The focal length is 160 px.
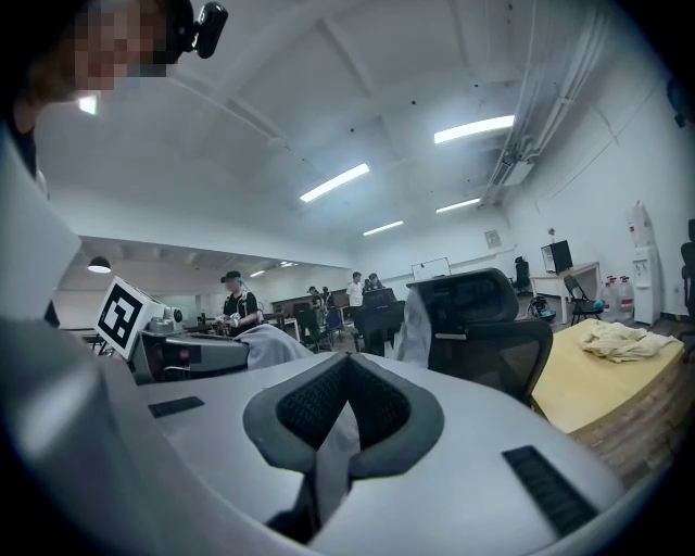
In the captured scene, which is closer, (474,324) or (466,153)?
(474,324)

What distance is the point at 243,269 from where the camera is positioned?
5296 mm

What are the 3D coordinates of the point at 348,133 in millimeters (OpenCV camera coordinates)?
(-14, -2422, 2302)

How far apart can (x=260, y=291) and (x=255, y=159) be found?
4694mm

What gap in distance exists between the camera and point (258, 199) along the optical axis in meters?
3.455

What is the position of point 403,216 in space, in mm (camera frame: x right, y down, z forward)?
(1820, -1934, 5171)

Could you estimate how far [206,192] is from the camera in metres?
2.487

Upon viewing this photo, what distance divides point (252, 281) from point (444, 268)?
6883 mm

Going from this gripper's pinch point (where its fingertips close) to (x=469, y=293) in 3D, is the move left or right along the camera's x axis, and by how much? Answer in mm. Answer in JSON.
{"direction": "right", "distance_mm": 343}

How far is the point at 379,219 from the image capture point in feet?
17.283

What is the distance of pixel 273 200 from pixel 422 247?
471.7 cm

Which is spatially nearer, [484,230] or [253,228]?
[253,228]

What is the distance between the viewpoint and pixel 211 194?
2569 millimetres

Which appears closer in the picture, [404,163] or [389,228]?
[404,163]

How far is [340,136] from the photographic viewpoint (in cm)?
235.1

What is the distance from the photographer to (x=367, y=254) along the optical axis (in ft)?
19.548

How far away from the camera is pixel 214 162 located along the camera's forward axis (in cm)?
214.3

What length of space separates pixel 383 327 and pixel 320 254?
3.958 m

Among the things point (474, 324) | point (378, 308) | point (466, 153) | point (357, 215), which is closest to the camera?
point (474, 324)

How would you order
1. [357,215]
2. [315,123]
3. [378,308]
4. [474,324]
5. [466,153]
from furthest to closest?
[357,215] → [466,153] → [315,123] → [378,308] → [474,324]

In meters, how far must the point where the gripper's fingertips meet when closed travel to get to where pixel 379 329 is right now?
1.523

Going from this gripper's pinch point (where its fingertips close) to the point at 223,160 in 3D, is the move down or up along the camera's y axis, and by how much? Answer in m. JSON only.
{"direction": "up", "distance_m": 2.122}

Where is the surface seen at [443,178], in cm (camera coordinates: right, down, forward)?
(243.9, -247.3, 354.3)

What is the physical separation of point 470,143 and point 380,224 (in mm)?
3488

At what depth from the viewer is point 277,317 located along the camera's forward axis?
3.509 meters

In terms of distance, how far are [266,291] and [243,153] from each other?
472.0 centimetres

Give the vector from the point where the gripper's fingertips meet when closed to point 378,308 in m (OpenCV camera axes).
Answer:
(0.285, 0.271, 1.406)
